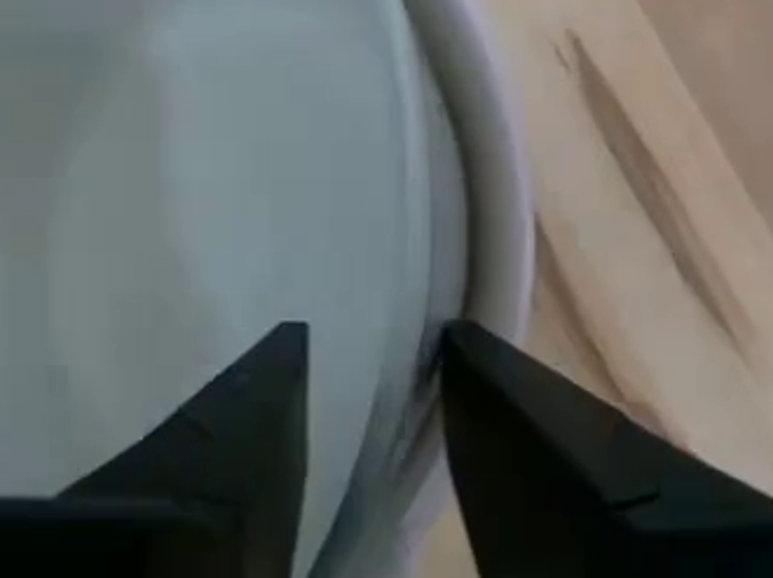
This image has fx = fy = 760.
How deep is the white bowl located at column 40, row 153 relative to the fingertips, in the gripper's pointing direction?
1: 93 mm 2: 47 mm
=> 1
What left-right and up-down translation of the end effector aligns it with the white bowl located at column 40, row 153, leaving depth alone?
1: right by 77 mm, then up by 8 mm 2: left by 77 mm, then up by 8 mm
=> 2
